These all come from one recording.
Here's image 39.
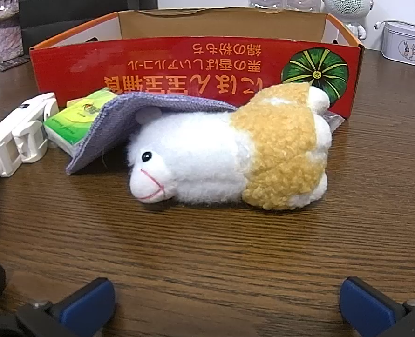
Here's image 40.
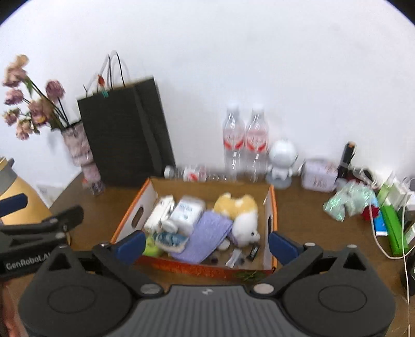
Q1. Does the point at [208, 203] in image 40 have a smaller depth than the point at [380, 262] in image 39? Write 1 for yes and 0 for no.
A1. 0

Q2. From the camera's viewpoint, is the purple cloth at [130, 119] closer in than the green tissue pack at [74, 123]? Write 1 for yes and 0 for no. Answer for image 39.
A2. 1

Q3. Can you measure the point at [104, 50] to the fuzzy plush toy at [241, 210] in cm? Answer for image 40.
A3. 62.6 centimeters

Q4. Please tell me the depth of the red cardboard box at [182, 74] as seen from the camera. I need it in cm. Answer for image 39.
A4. 30.8 centimeters

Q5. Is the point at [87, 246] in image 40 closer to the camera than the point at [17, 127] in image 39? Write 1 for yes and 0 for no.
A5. 0

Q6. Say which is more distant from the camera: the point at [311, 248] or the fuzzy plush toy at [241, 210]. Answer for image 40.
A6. the fuzzy plush toy at [241, 210]

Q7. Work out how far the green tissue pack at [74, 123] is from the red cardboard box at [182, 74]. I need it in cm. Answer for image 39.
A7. 10.8 centimeters

